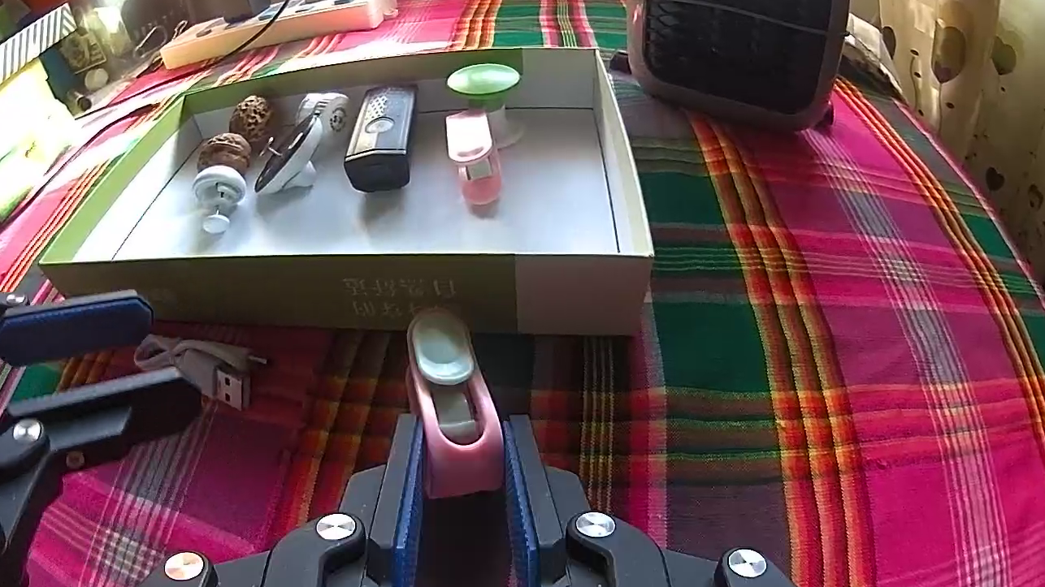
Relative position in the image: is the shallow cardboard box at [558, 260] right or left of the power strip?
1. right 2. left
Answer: 1
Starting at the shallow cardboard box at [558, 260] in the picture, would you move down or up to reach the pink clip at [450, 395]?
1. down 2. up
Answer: 1
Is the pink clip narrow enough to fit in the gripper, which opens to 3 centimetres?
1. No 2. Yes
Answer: 2
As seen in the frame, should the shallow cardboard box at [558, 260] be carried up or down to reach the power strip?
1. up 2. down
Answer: 1
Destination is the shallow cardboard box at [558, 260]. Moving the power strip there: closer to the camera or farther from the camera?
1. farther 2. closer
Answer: 2
